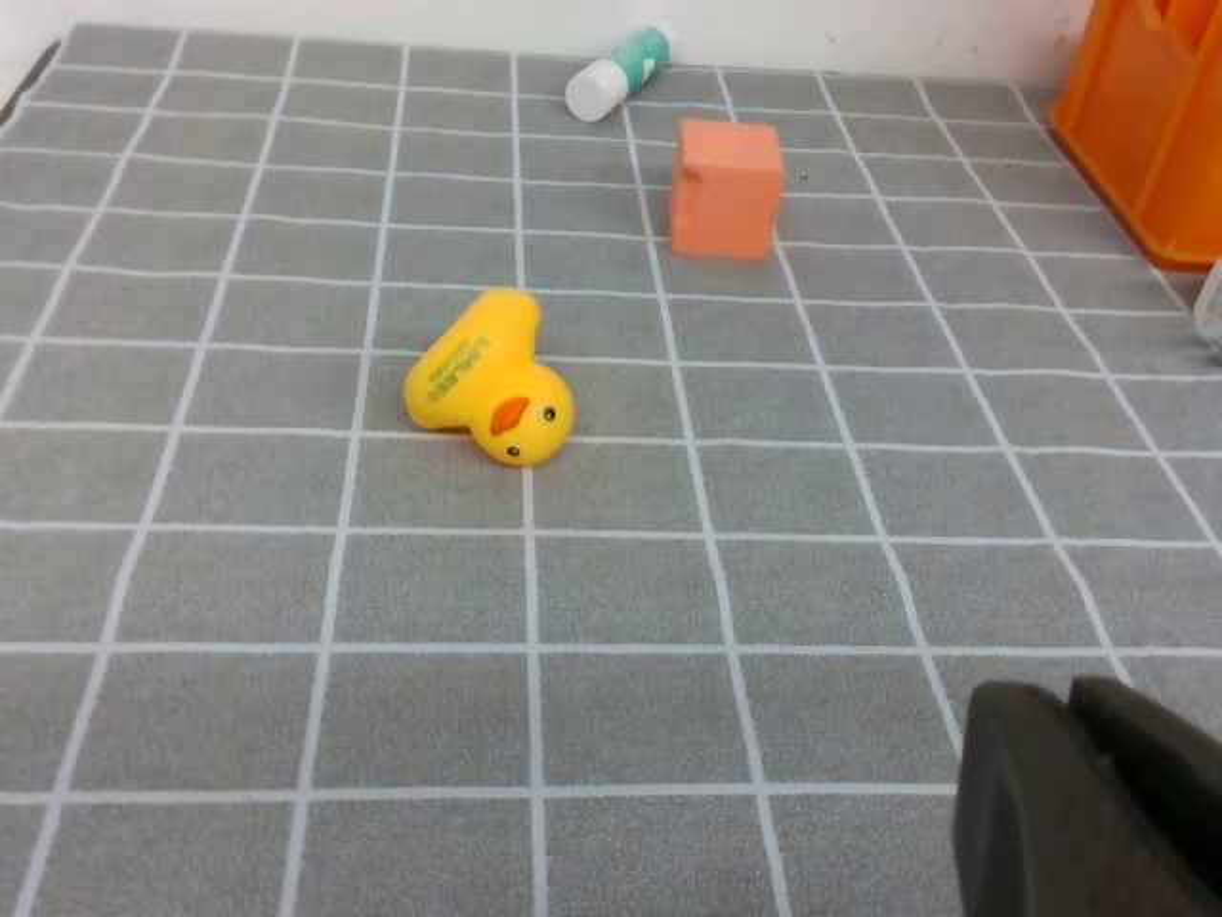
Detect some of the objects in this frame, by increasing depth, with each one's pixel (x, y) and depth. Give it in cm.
1. yellow rubber duck: [484, 377]; 30.9 cm
2. orange block: [728, 180]; 40.9 cm
3. orange container: [1138, 111]; 46.7 cm
4. white plastic object: [602, 85]; 50.1 cm
5. green and white tube: [608, 83]; 50.3 cm

